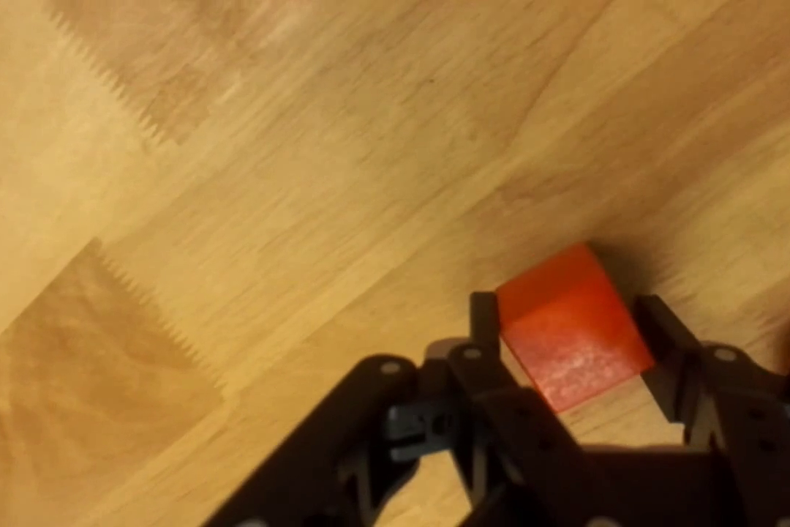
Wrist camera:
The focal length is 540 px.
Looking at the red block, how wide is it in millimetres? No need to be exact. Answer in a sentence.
It's about 33 millimeters across.
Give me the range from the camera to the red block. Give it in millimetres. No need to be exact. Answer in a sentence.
I'd estimate 148 millimeters.
